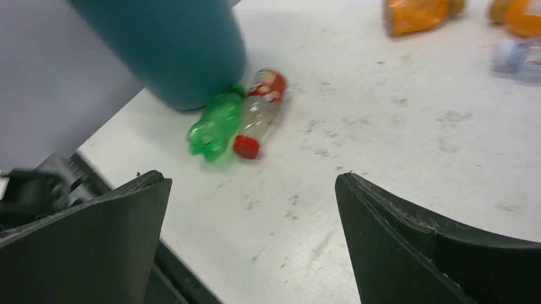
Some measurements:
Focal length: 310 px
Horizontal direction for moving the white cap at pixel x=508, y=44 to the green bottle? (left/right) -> left
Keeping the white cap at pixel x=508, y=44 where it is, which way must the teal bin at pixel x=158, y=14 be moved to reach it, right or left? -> right
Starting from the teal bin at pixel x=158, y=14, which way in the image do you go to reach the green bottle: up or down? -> down
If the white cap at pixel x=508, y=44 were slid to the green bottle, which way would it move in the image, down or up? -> down
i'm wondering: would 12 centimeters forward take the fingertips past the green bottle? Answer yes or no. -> no
